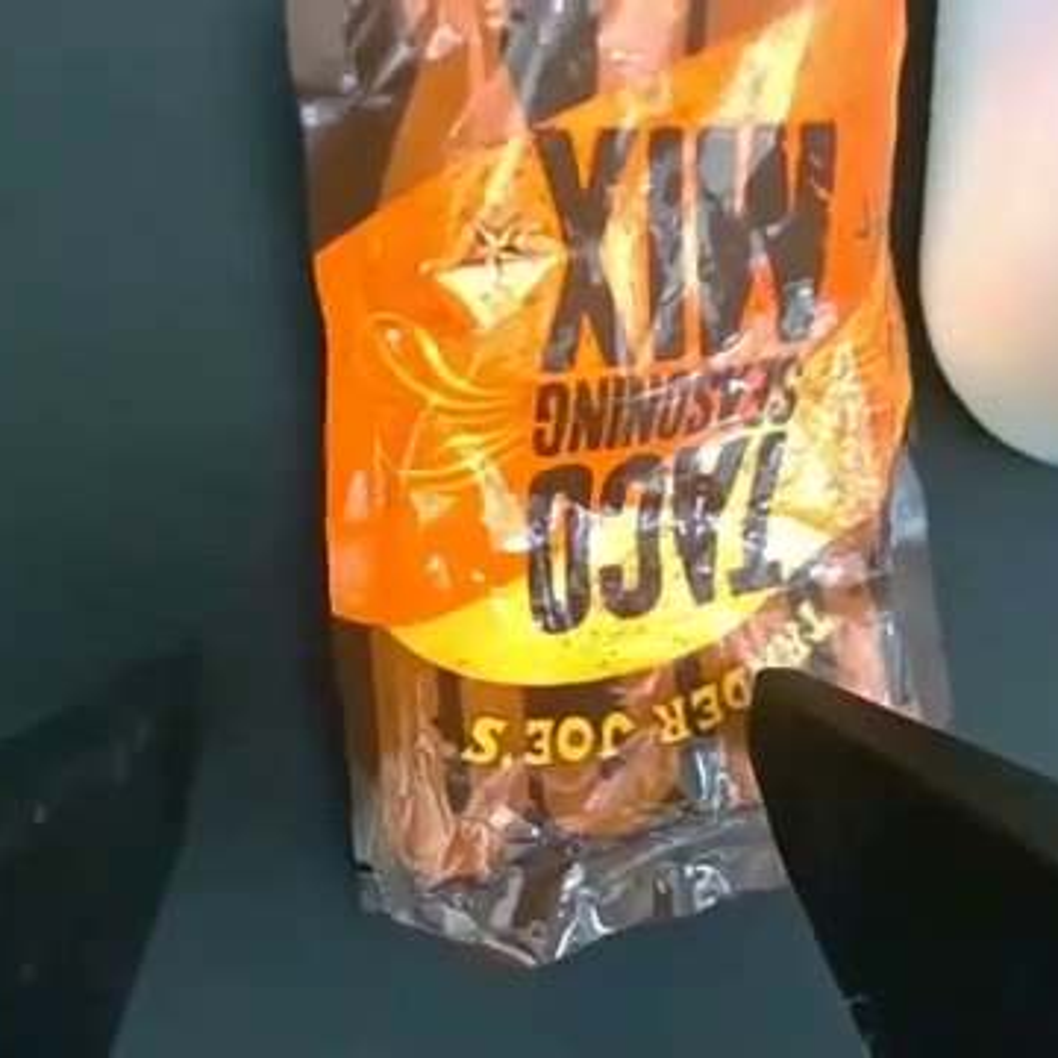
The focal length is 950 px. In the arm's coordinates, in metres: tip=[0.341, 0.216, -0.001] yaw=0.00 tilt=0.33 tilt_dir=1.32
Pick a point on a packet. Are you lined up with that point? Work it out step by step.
Packet: at (630, 524)
Going straight down, the gripper lands at: (488, 694)
Offset right in the picture ≈ 0.012 m
Offset up in the picture ≈ 0.020 m
Picture right, in the arm's axes = (cos(yaw), sin(yaw)) = (cos(0.00), sin(0.00)) = (1.000, 0.000)
Picture up, in the arm's axes = (-sin(yaw), cos(yaw)) = (0.000, 1.000)
Move = offset right × picture right + offset up × picture up = 0.012 × (1.000, 0.000) + 0.020 × (0.000, 1.000) = (0.012, 0.020) m
Target = tip + move = (0.341, 0.216) + (0.012, 0.020) = (0.353, 0.236) m
Length of the move = √(0.012² + 0.020²) = 0.023 m
Lined up (within 0.02 m)? 0.023 ≥ 0.02, so no
